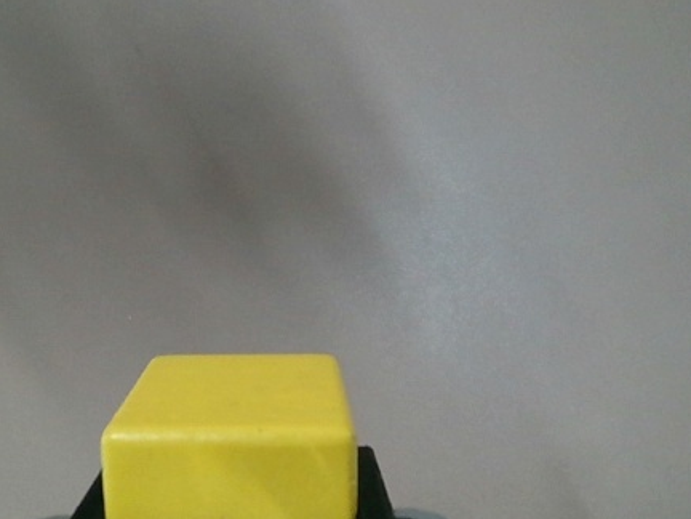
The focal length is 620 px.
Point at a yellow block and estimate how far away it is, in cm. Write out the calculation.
Location: (231, 450)
Edge pixels: (104, 494), (355, 494)
Apparent size = 355 - 104 = 251 px
Real size: about 5.0 cm
Distance from the camera = focal length * real size / apparent size = 620 * 5.0 / 251 = 12.4 cm
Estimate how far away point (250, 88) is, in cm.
37.0
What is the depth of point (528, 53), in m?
0.351
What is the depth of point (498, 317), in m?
0.374
